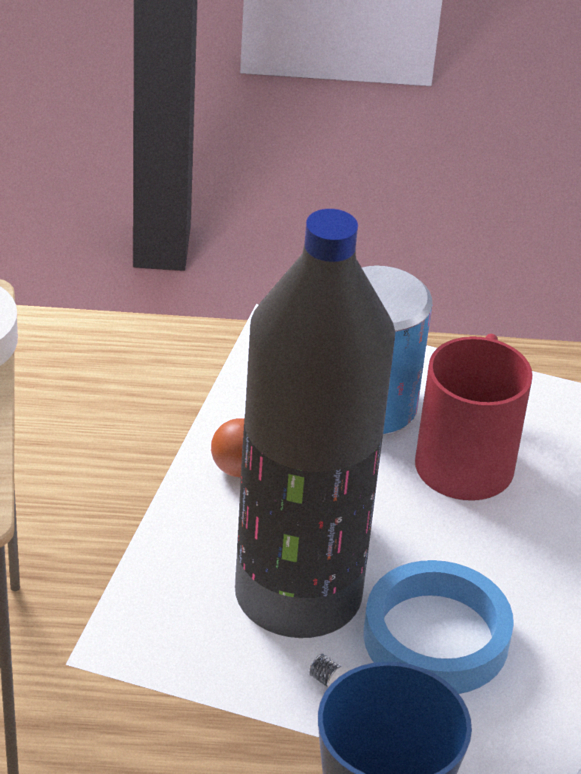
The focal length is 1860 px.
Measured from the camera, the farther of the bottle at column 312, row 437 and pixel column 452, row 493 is pixel column 452, row 493.
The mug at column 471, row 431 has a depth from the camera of 1.31 m.
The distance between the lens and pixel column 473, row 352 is 1.35 m.
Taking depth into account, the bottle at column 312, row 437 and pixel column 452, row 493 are 0.25 m apart.
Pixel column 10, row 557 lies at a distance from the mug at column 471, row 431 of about 0.33 m.
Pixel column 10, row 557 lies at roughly 1.24 m from the camera.
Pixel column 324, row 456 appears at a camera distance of 1.13 m.
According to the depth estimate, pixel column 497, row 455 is 1.33 m from the camera.
